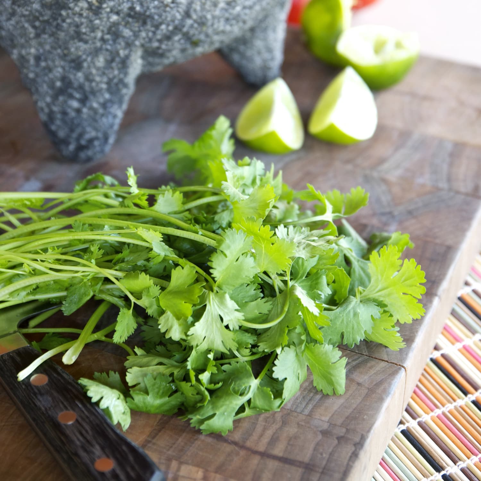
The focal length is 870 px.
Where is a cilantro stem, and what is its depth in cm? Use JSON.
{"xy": [153, 216], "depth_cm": 39.8}
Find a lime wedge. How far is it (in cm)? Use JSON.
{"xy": [378, 53], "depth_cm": 57.6}
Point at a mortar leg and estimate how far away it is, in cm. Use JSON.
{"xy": [85, 102], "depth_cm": 49.6}
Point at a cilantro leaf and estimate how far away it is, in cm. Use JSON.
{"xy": [230, 400], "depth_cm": 36.4}
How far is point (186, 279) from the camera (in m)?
0.372
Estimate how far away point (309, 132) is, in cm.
54.7
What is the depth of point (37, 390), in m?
0.368
